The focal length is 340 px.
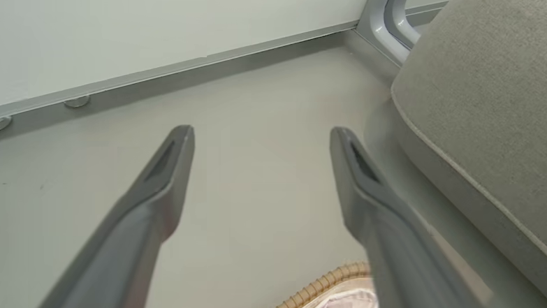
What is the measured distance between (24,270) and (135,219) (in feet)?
1.332

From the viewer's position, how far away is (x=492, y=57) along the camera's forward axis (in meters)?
0.356

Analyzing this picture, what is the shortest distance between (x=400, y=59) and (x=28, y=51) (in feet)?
1.982

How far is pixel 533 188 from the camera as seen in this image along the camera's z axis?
374mm

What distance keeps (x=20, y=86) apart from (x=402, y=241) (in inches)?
18.73

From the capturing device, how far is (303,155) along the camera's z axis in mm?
550

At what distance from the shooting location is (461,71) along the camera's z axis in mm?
386

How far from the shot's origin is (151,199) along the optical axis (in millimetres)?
80

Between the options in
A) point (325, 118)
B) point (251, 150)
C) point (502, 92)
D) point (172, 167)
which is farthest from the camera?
point (325, 118)

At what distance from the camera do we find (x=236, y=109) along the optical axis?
57.8 centimetres

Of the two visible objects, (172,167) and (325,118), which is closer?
(172,167)

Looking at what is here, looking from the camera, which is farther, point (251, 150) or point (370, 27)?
point (370, 27)

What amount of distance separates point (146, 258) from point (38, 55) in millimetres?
417

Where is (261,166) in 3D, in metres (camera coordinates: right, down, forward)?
(-0.017, 0.018, 0.521)

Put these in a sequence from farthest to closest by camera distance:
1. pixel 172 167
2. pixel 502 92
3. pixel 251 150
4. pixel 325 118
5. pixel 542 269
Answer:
pixel 325 118 → pixel 251 150 → pixel 542 269 → pixel 502 92 → pixel 172 167

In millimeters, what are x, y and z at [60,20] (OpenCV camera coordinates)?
(-243, -152, 360)

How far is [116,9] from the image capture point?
38.8 cm

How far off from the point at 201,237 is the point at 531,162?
1.238 ft

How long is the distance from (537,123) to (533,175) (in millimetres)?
59

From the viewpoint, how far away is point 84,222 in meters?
0.418

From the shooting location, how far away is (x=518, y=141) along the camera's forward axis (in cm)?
36.4

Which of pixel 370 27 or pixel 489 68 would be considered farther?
pixel 370 27

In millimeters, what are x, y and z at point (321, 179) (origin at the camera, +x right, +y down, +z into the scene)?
(74, 37, 529)
